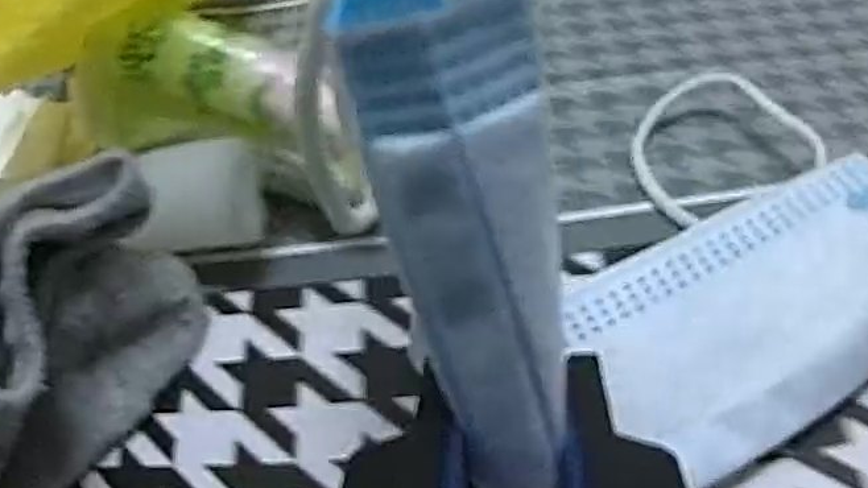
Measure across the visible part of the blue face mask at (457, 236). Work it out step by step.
Physical size ≈ 1.8 cm
Opposite edges: (389, 244), (558, 226)
Apparent size = √((558 - 389)² + (244 - 226)²) = 170 px
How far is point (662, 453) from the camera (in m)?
0.096
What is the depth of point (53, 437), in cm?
12.7
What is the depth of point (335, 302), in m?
0.160
